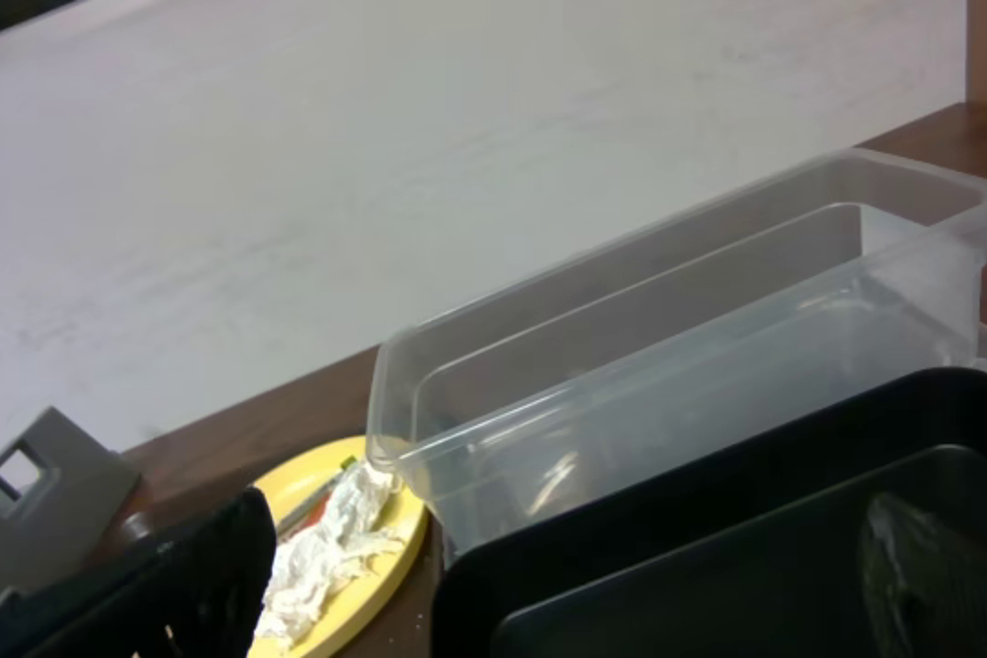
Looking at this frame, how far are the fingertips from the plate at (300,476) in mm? 398
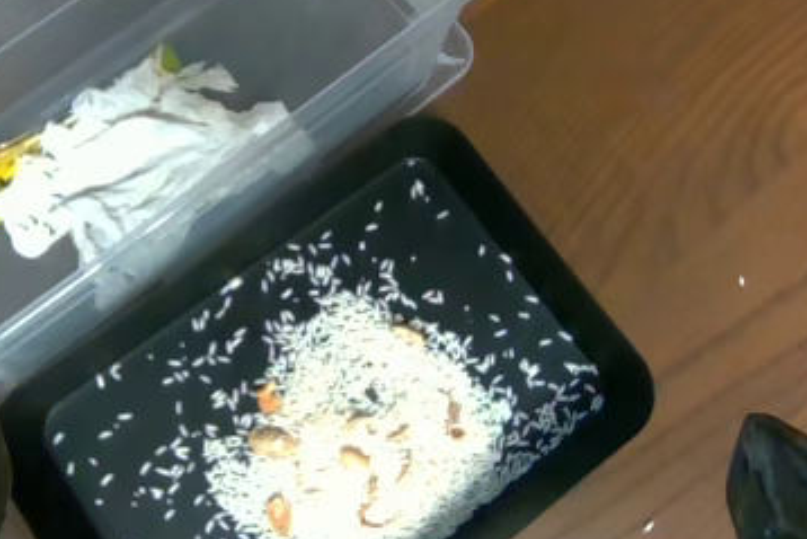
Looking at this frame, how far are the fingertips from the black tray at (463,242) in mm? 311
